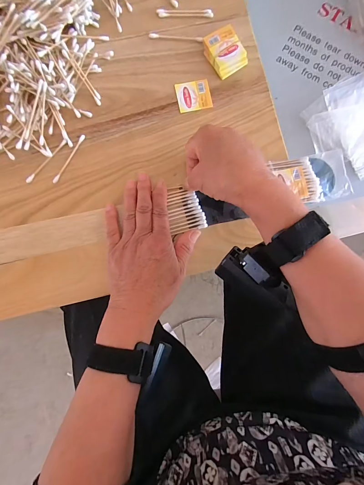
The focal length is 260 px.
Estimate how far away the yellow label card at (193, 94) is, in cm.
33.6
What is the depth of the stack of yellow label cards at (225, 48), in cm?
33.6
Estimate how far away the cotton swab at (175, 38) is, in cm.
34.0
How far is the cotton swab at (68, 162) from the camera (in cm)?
32.5
